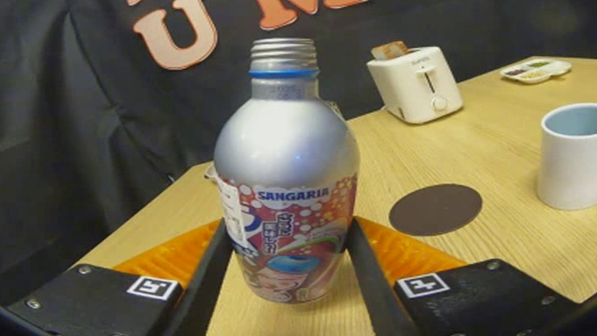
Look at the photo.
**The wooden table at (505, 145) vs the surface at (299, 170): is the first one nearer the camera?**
No.

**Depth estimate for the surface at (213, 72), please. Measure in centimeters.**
78.1 centimeters.

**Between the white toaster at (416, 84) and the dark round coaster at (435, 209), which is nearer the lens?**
The dark round coaster.

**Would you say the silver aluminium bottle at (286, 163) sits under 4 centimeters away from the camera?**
No.

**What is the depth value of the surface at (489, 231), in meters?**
0.184 meters.

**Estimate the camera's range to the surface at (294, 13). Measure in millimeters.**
669 millimeters.

